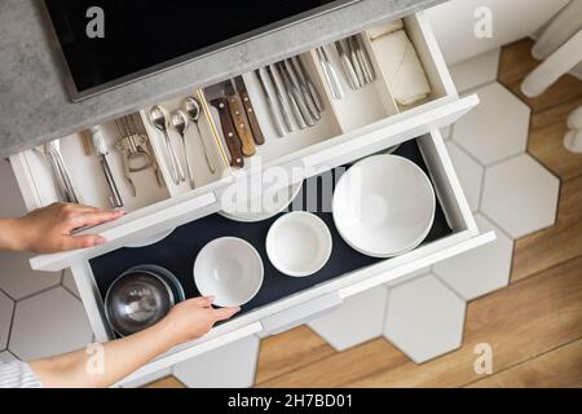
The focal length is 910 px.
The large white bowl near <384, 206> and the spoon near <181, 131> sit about 0.4 metres from each other.
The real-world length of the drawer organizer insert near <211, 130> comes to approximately 0.9 metres.
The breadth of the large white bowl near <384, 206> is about 0.2 metres.
